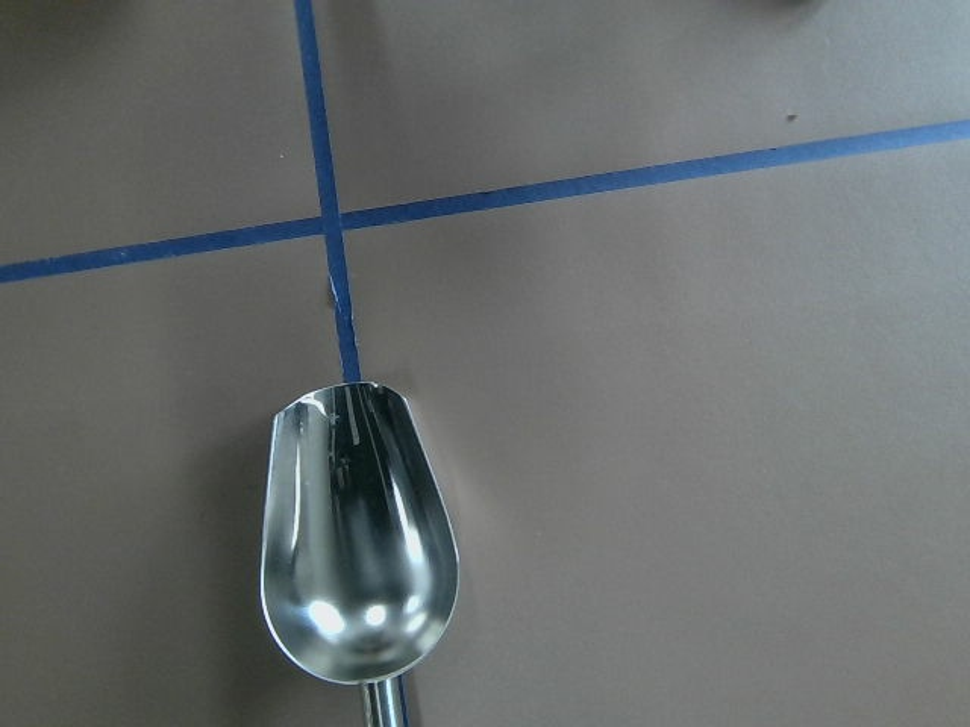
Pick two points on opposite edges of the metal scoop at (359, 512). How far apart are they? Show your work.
Physical size ≈ 14.7 cm
Endpoints: (359, 383), (359, 683)
Apparent size = 683 − 383 = 300 px
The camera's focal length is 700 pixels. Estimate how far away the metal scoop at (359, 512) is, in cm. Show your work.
Distance from the camera = focal length × physical size / apparent size = 700 × 14.7 / 300 = 34.3 cm
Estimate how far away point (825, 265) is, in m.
0.379
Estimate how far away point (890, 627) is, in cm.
37.2
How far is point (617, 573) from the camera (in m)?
0.377
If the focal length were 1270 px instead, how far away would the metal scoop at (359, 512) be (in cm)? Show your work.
Distance from the camera = focal length × physical size / apparent size = 1270 × 14.7 / 300 = 62.2 cm
